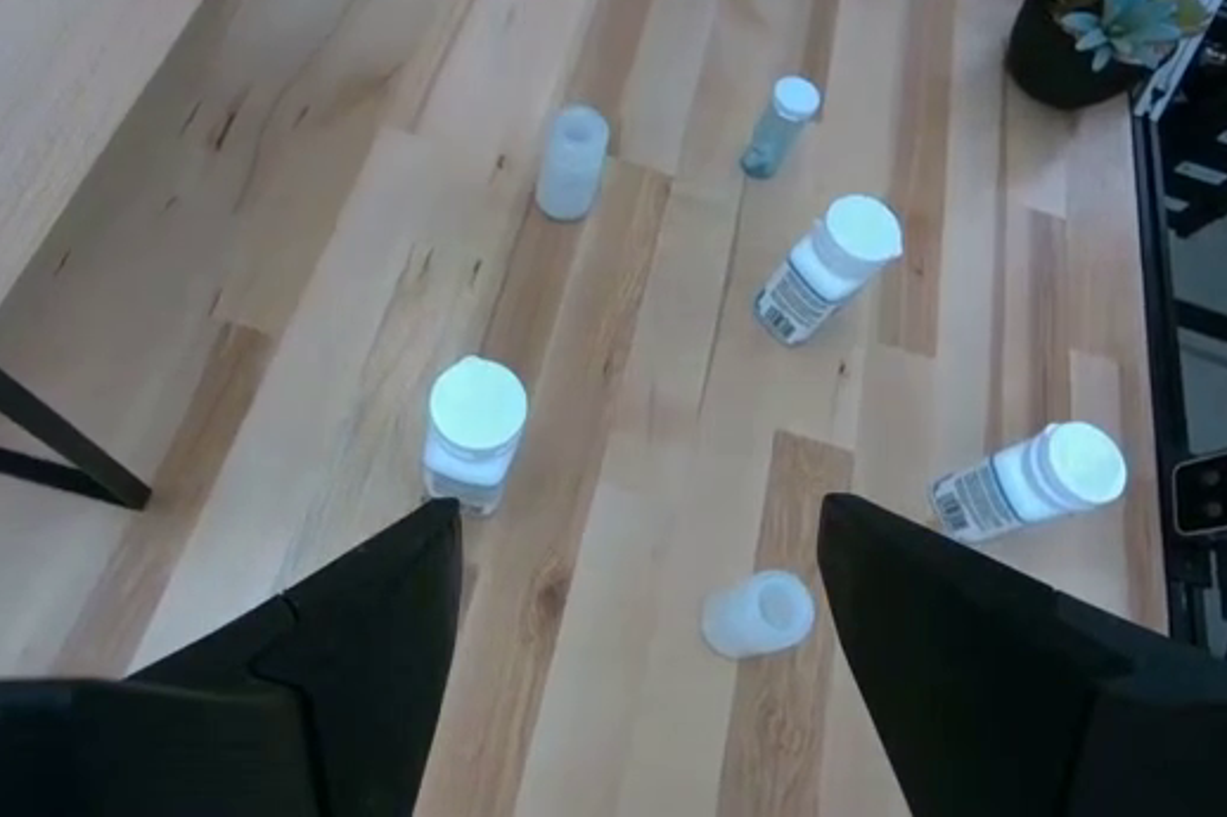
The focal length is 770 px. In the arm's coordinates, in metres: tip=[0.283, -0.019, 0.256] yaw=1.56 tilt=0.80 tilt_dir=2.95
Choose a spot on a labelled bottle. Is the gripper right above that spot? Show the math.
Labelled bottle: at (477, 403)
Spot straight below the gripper: (491, 686)
Error right in the picture ≈ -0.016 m
Error up in the picture ≈ 0.099 m
Picture right, in the arm's axes = (cos(yaw), sin(yaw)) = (cos(1.56), sin(1.56)) = (0.011, 1.000)
Picture up, in the arm's axes = (-sin(yaw), cos(yaw)) = (-1.000, 0.011)
Move = error right × picture right + error up × picture up = -0.016 × (0.011, 1.000) + 0.099 × (-1.000, 0.011) = (-0.099, -0.015) m
Goal = tip + move = (0.283, -0.019) + (-0.099, -0.015) = (0.184, -0.034) m
Length of the move = √((-0.099)² + (-0.015)²) = 0.100 m
Lined up (within 0.02 m)? 0.100 ≥ 0.02, so no
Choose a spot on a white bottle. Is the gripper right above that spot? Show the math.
White bottle: at (851, 245)
Spot straight below the gripper: (491, 686)
Error right in the picture ≈ 0.158 m
Error up in the picture ≈ 0.195 m
Picture right, in the arm's axes = (cos(yaw), sin(yaw)) = (cos(1.56), sin(1.56)) = (0.011, 1.000)
Picture up, in the arm's axes = (-sin(yaw), cos(yaw)) = (-1.000, 0.011)
Move = error right × picture right + error up × picture up = 0.158 × (0.011, 1.000) + 0.195 × (-1.000, 0.011) = (-0.193, 0.160) m
Goal = tip + move = (0.283, -0.019) + (-0.193, 0.160) = (0.090, 0.141) m
Length of the move = √((-0.193)² + 0.160²) = 0.251 m
Lined up (within 0.02 m)? 0.251 ≥ 0.02, so no
